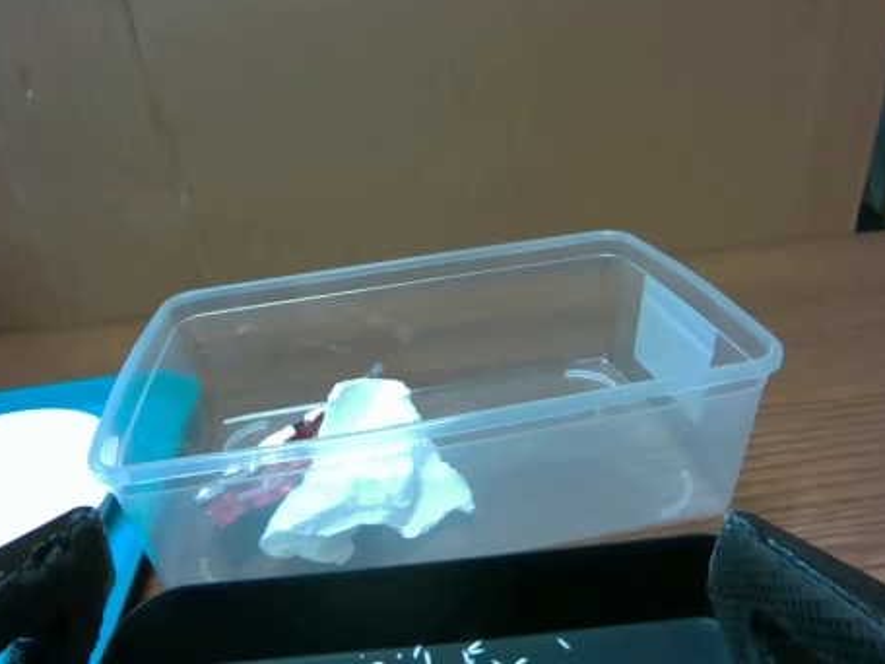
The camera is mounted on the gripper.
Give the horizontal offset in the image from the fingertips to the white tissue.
1.0 centimeters left
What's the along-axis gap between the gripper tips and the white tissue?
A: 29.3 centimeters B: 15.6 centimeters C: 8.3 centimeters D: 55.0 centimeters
B: 15.6 centimeters
